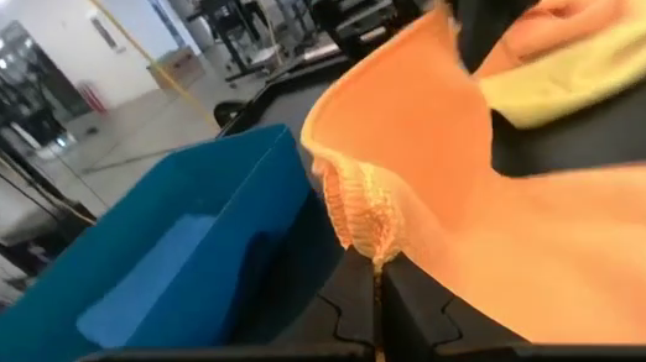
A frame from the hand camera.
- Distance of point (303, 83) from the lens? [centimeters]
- 68.4 centimeters
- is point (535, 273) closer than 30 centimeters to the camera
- yes
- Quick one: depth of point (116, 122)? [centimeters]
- 561.6 centimeters
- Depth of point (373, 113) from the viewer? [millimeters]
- 153 millimeters
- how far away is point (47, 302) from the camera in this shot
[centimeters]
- 34.9 centimeters
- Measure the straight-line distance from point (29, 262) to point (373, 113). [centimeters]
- 344.6 centimeters
